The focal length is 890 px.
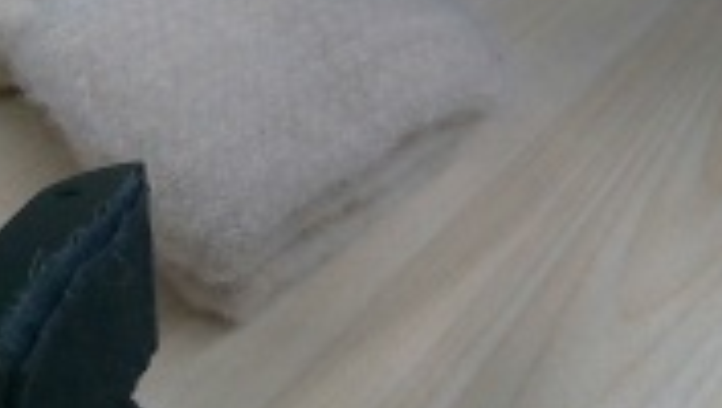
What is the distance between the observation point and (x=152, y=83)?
0.143 meters

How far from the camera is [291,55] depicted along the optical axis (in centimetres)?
15.3

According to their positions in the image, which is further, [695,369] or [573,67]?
[573,67]

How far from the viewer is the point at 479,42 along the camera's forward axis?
0.172 m

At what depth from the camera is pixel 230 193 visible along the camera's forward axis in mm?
138

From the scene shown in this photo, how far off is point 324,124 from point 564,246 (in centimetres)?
6.1

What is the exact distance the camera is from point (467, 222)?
181 mm

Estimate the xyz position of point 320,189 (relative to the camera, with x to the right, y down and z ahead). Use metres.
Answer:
(-0.007, -0.003, 0.151)

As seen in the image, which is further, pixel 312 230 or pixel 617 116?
pixel 617 116

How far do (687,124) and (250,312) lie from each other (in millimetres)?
113

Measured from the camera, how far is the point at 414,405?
0.514 feet

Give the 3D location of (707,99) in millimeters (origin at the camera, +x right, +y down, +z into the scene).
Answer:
(85, -25, 212)

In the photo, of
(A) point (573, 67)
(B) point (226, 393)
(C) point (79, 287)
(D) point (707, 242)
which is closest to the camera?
(C) point (79, 287)

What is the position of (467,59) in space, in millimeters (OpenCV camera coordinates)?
(20, -28, 167)

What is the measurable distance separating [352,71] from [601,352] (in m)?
0.071

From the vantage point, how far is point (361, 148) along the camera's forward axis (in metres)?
0.154

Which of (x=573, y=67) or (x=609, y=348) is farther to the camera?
(x=573, y=67)

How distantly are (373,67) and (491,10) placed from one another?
2.79 inches

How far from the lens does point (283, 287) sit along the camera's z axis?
16.5 cm

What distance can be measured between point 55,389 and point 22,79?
8.8cm

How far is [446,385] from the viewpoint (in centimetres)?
16.0

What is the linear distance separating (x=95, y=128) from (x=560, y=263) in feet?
0.309

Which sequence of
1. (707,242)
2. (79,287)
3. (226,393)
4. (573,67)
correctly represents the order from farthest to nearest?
(573,67), (707,242), (226,393), (79,287)
